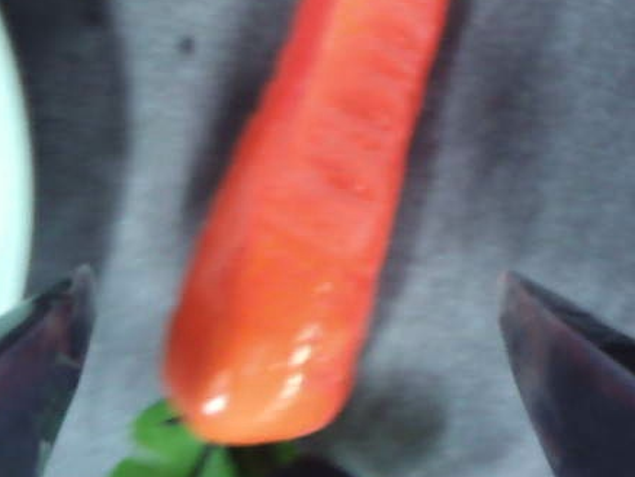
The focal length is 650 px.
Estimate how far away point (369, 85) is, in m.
0.125
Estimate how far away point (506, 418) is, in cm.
15.0
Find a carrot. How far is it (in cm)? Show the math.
Location: (324, 167)
Edge pixels: (257, 106), (408, 148)
Apparent span = √((408 - 257)² + (148 - 106)²) = 157 px
True span ≈ 3.1 cm
Distance from the camera = focal length · true span / apparent span = 650 · 3.1 / 157 = 12.8 cm
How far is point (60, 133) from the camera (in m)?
0.160
